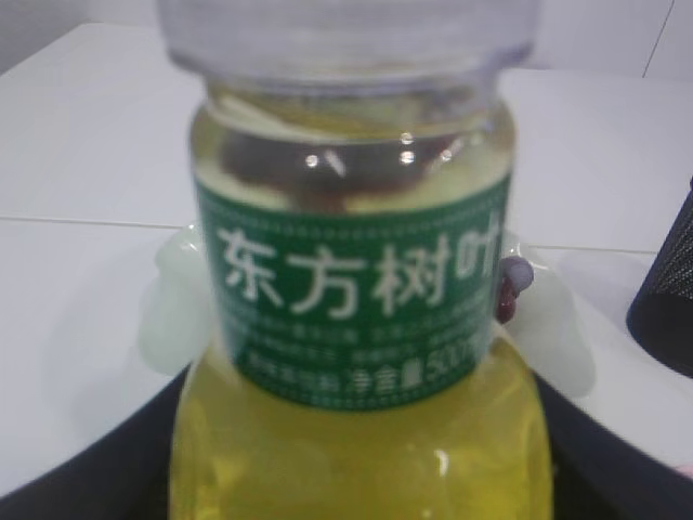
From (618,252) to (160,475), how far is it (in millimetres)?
437

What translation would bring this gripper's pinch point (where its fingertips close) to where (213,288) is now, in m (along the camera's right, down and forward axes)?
(-0.075, -0.007, 0.170)

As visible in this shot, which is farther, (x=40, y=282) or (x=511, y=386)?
(x=40, y=282)

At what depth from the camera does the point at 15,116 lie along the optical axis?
0.525 m

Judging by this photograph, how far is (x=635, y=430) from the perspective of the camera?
0.923 feet

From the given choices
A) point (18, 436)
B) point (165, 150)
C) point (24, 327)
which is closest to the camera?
point (18, 436)

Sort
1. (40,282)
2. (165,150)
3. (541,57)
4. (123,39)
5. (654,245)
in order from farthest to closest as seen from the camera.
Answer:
1. (541,57)
2. (123,39)
3. (165,150)
4. (654,245)
5. (40,282)

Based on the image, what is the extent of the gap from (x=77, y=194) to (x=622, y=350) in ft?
1.326

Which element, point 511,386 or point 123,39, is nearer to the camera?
point 511,386

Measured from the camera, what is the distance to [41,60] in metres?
0.672

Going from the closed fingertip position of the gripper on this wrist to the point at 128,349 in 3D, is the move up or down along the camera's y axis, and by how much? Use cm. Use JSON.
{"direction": "down", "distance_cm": 2.6}

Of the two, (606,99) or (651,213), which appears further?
(606,99)

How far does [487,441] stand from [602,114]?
0.759 m

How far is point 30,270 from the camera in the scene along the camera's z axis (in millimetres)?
335

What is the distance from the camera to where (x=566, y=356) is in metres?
0.326

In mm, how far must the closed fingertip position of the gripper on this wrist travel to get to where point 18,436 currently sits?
197

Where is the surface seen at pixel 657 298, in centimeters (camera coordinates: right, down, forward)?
(19.0, 3.4, 32.9)

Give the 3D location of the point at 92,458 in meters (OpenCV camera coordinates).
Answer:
(-0.036, 0.031, 0.076)

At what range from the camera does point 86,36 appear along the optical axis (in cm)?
78.5

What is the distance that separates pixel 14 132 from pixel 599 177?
578mm

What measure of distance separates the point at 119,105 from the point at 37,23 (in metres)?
0.402

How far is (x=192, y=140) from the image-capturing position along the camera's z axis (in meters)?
0.487

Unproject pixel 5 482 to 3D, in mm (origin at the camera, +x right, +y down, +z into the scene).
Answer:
(-140, 99, 220)

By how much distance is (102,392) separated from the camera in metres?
0.263

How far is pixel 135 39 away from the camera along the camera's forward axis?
798mm

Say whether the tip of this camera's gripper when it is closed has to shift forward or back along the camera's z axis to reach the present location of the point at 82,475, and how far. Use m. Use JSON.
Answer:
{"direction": "back", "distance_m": 0.049}

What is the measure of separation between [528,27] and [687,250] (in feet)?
2.316
